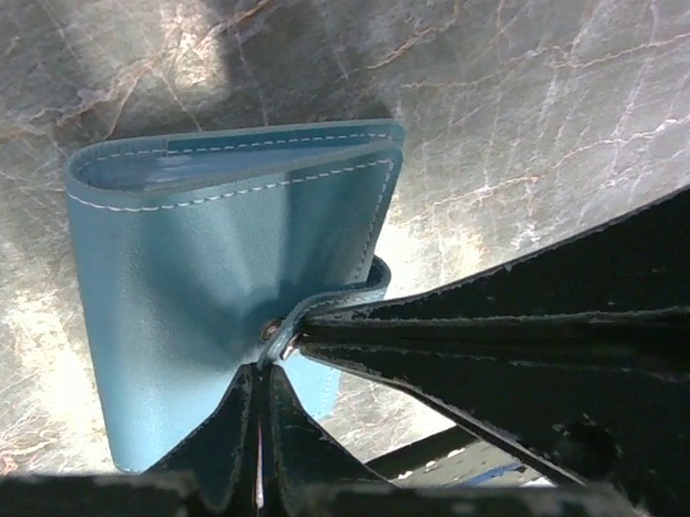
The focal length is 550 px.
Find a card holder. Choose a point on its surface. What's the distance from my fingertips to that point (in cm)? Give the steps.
Where the fingertips would meet: at (261, 376), depth ≈ 14.9 cm
Card holder: at (227, 219), depth ≈ 11.0 cm
Ahead = object depth − fingertip depth = 11.0 − 14.9 = -3.9 cm
Right of the fingertips ≈ -0.6 cm
Down from the fingertips ≈ -3.6 cm
Straight-line distance = √(ahead² + right² + down²) = √((-3.9)² + (-0.6)² + (-3.6)²) = 5.3 cm
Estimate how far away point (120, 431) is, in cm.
15.2
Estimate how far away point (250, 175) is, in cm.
10.7
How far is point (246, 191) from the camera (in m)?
0.108
